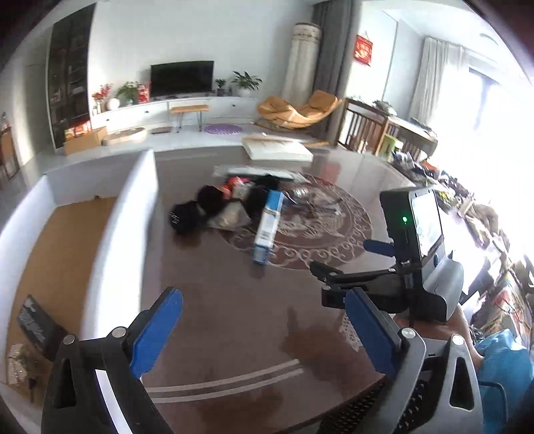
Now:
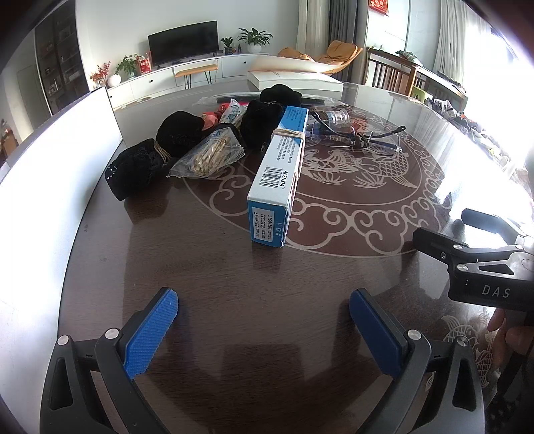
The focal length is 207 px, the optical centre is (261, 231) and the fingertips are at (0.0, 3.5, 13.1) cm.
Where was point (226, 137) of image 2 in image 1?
[239, 210]
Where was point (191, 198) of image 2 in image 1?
[218, 238]
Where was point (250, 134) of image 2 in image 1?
[251, 208]
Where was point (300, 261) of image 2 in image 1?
[272, 270]
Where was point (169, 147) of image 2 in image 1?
[206, 208]
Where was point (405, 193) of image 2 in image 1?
[334, 240]
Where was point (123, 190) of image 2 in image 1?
[181, 231]
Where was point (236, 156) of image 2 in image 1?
[246, 222]
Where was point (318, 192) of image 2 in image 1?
[284, 240]
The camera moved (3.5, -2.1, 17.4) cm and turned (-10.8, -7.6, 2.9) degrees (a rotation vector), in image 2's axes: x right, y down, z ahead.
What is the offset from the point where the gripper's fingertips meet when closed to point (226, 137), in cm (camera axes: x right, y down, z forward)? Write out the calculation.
Same point in image 1: (239, 210)
Lens distortion: small
Without the rotation = (239, 210) rotated by (10.8, 7.6, -2.9) degrees = (264, 170)
Disparity in x = 264 - 226 = 38 px
Pixels from centre = 264 - 261 = 3 px
Depth = (focal length * move right - pixels from centre * move ahead) / disparity = (207 * 3.5 - 3 * 17.4) / 38 = (724.5 - 52.2) / 38 = 672.3 / 38 = 17.7 cm
Right of the camera ~ -3.4 cm
Down from the camera ~ -8.8 cm
From the fingertips = (right, down, depth) - fingertips = (-3.4, -8.8, 17.7) - (0.0, 3.5, 13.1) = (-3.4, -12.3, 4.6) cm
Would the fingertips close on that exact spot? no
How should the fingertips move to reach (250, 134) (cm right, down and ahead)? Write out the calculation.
Same point in image 1: (251, 208)
Lens distortion: too large to triangulate
Depth by eye ~ 16.9 cm
Right of the camera ~ -1.0 cm
Down from the camera ~ -8.6 cm
From the fingertips = (right, down, depth) - fingertips = (-1.0, -8.6, 16.9) - (0.0, 3.5, 13.1) = (-1.0, -12.1, 3.8) cm
Would the fingertips close on that exact spot? no
